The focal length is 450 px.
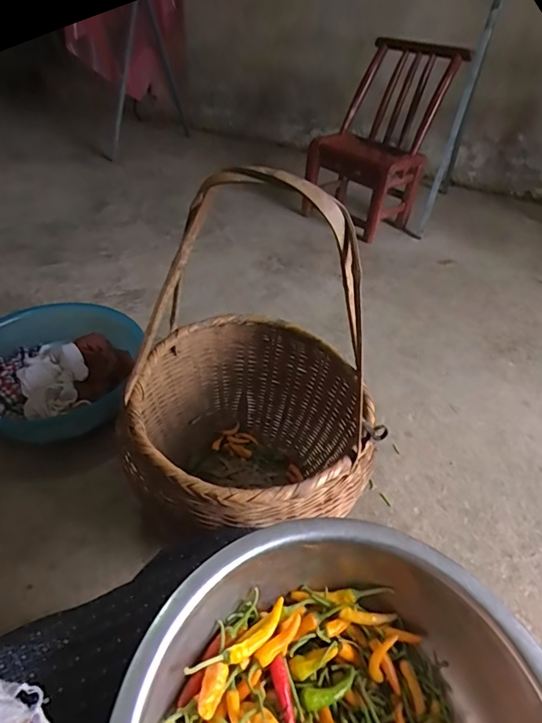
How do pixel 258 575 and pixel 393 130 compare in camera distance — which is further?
pixel 393 130

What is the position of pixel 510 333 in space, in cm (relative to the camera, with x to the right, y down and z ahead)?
(70.7, -8.4, 133.4)

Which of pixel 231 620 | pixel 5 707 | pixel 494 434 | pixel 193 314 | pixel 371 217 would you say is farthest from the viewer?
pixel 371 217

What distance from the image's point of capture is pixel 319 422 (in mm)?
901

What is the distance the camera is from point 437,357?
1.237m

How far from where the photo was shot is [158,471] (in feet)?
1.847

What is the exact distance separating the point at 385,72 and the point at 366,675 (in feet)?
6.154

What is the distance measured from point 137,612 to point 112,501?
0.449 metres

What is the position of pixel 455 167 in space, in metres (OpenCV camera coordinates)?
(0.888, -0.933, 2.175)

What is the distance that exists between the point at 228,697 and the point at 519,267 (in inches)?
65.39

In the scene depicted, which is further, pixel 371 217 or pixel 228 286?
pixel 371 217

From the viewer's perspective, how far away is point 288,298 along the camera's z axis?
141.4 centimetres

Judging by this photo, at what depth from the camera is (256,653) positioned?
1.299 feet

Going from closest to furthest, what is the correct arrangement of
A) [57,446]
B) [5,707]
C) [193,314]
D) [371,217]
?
[5,707], [57,446], [193,314], [371,217]

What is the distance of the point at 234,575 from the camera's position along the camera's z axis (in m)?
0.403

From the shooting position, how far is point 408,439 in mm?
1007

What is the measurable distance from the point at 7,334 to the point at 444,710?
1.019m

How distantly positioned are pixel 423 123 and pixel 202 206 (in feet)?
4.511

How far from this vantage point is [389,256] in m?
1.578

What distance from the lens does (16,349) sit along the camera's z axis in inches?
40.53

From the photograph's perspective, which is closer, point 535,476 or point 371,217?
point 535,476

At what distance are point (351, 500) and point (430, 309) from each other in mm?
940

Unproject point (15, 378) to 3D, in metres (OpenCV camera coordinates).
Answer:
(-0.590, 0.038, 1.046)
